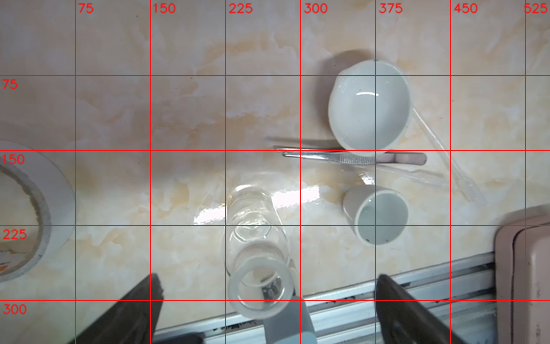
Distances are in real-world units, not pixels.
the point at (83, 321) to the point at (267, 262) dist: 194 millimetres
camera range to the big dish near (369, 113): 174 millimetres
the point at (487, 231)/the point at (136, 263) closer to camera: The point at (136, 263)
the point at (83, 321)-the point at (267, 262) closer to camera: The point at (267, 262)
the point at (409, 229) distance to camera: 220 millimetres
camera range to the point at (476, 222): 230 millimetres
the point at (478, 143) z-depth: 210 millimetres
